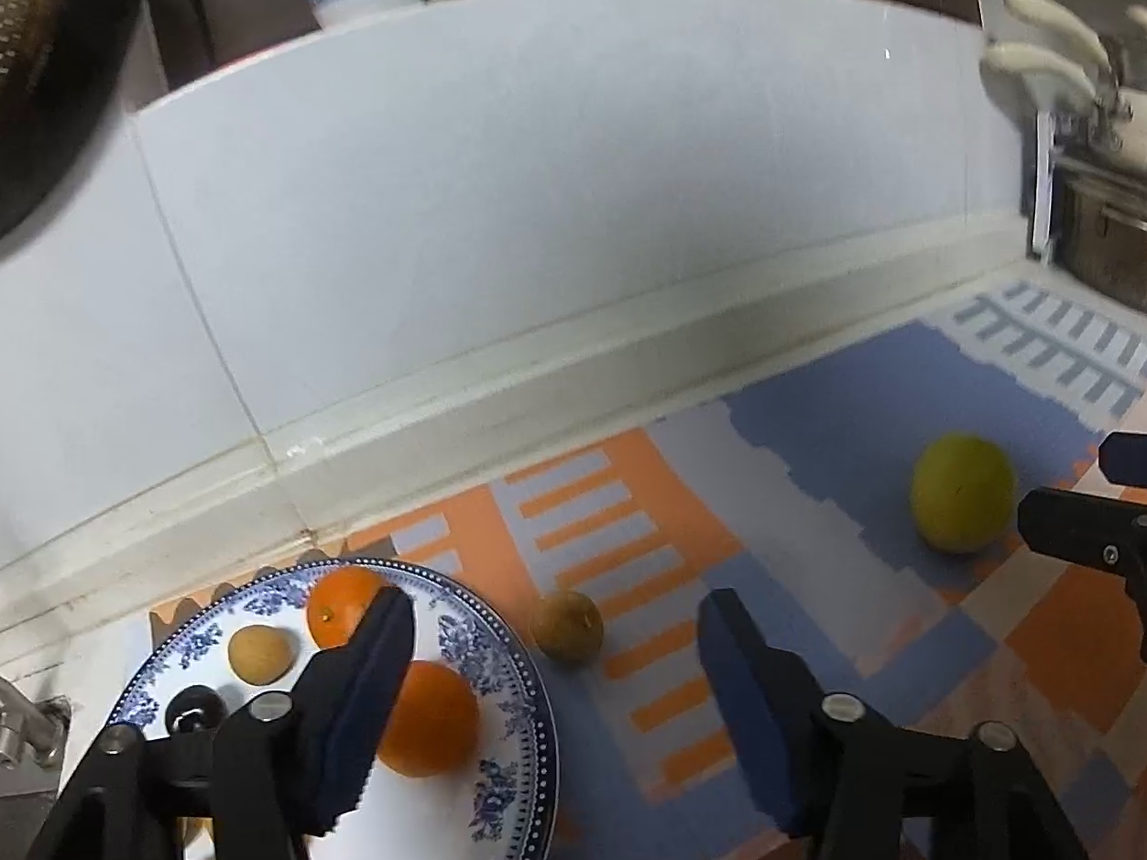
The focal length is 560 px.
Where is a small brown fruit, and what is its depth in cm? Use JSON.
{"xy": [568, 624], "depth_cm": 19.4}
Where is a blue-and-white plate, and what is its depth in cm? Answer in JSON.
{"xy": [510, 792], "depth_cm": 15.2}
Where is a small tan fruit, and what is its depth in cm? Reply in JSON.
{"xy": [263, 653], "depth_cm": 20.6}
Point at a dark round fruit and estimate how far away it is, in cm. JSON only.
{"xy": [193, 705], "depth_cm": 17.9}
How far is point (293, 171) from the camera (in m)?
0.217
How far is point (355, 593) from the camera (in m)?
0.204
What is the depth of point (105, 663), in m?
0.238
